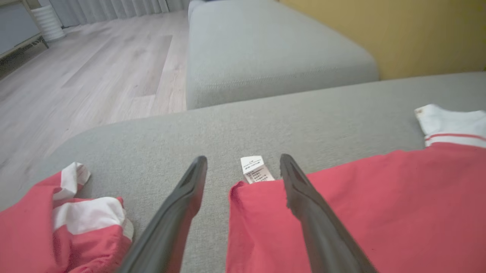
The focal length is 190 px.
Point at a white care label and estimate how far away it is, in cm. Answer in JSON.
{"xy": [257, 173], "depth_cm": 21.0}
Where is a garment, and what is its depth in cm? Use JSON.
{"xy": [404, 196], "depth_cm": 17.4}
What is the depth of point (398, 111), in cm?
27.1
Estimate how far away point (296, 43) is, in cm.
53.3
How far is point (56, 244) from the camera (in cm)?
13.0
